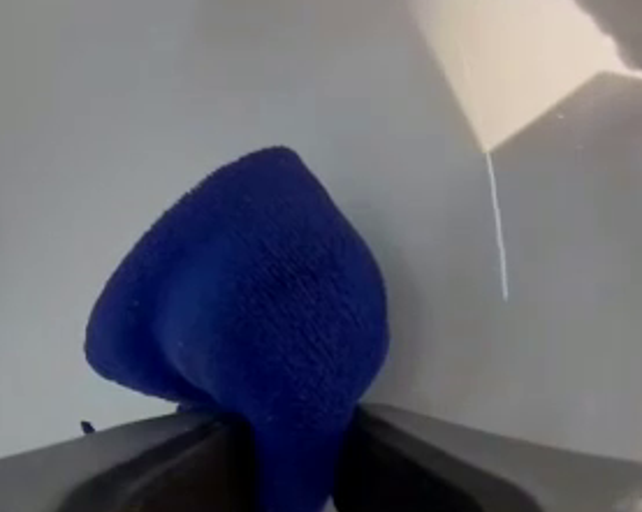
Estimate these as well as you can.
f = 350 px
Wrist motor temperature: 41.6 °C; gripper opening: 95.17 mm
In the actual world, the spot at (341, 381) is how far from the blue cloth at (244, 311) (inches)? 1.2
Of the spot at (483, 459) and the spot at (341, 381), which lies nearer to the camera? spot at (483, 459)
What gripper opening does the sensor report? The sensor reports a gripper opening of 95.17 mm.
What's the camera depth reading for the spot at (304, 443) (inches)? 3.4
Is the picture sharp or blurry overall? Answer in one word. Blurry
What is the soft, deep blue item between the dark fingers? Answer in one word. Cloth
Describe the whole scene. A gripper with dark fingers is at the bottom of the view, with a bunched piece of blue fabric between them. Behind it is a plain, pale grey surface. A bright patch and a thin white line show on the surface toward the upper right.
